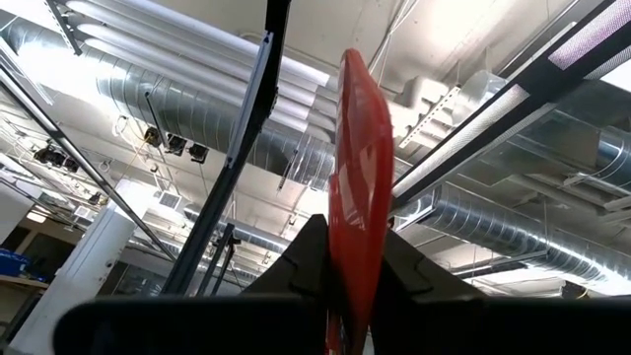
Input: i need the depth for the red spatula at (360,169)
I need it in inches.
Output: Around 2.9 inches.
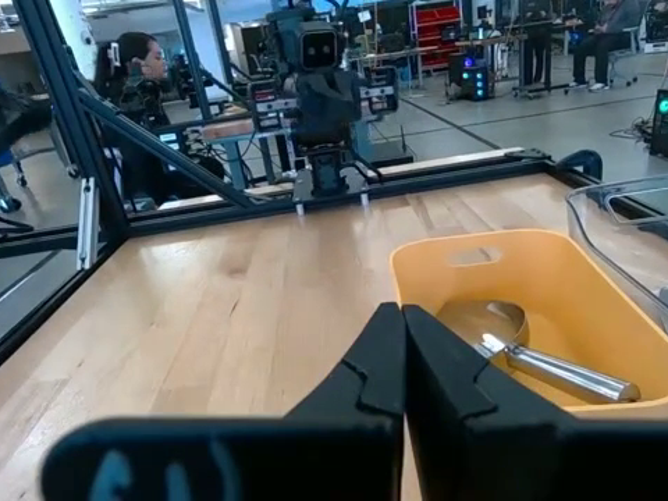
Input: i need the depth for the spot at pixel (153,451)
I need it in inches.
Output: Around 1.4 inches.
